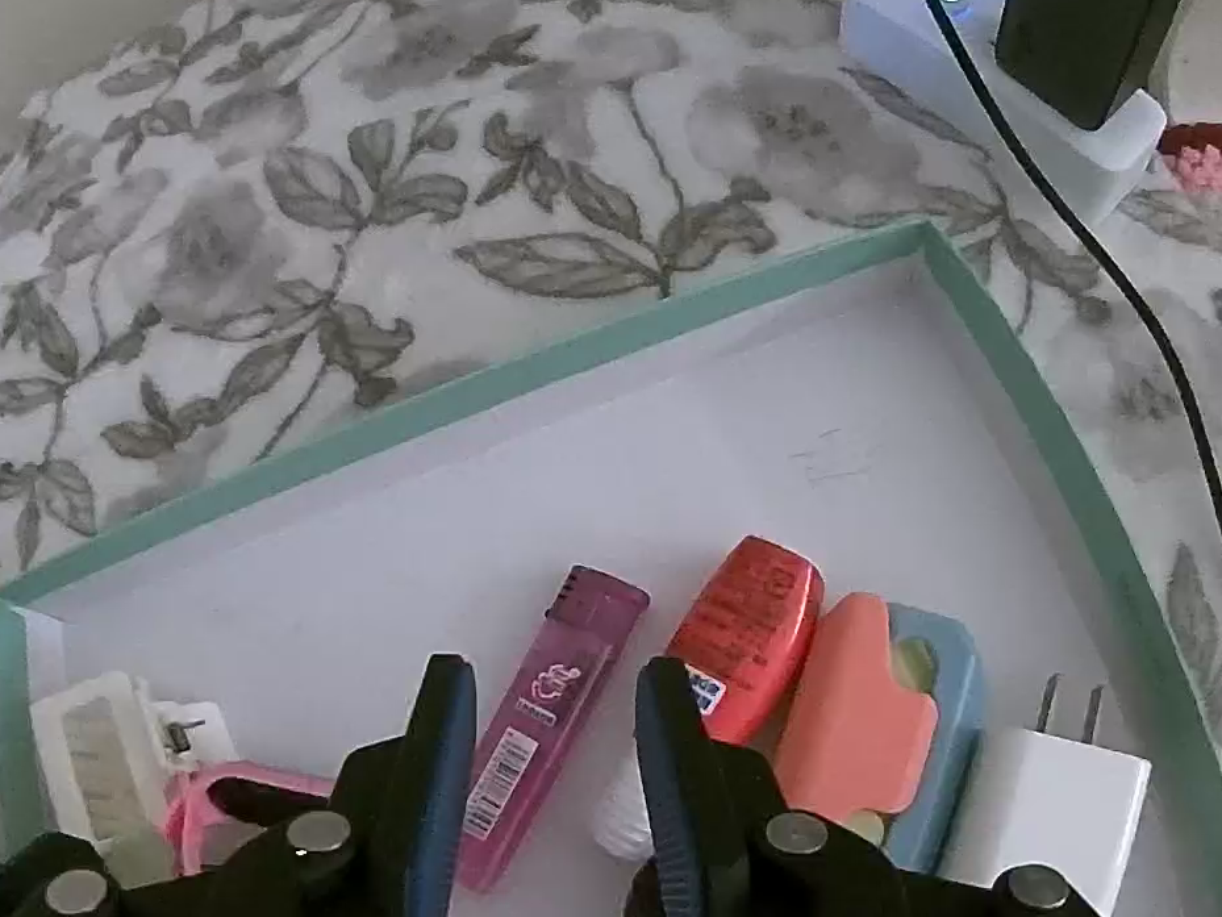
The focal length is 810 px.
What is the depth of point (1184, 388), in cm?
16.0
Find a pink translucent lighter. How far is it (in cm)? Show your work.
Position in the image: (579, 641)
Opposite edges: (497, 708), (567, 746)
Span in the image = √((567 − 497)² + (746 − 708)²) = 80 px
True span ≈ 1.7 cm
Distance from the camera = focal length × true span ÷ span in the image = 810 × 1.7 ÷ 80 = 17.2 cm
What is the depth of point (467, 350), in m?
0.228
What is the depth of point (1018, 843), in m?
0.124
